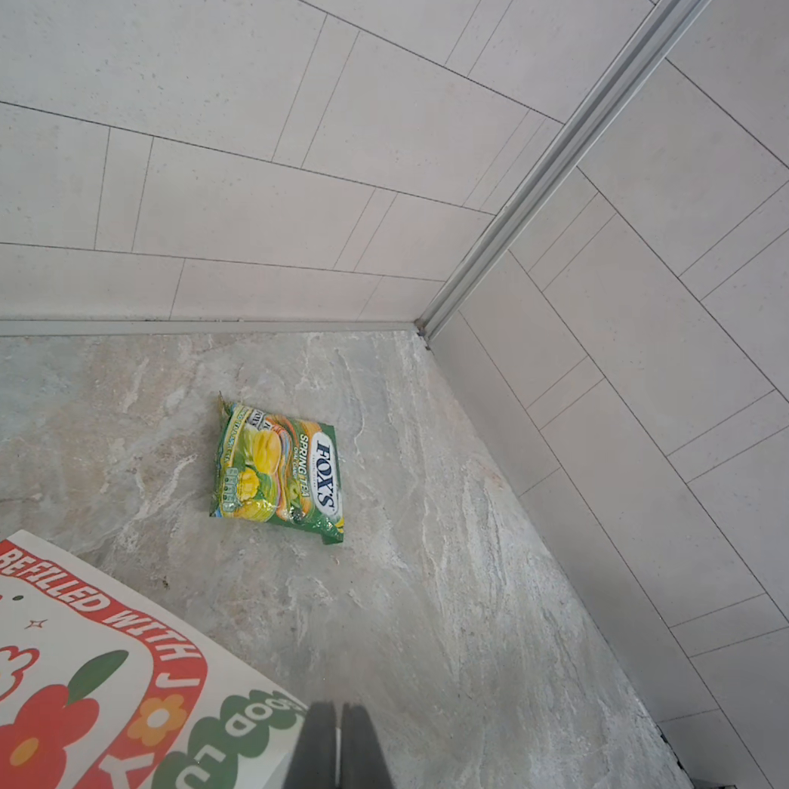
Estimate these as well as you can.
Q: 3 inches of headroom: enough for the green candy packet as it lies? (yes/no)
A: Yes
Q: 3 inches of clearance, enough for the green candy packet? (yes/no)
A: No
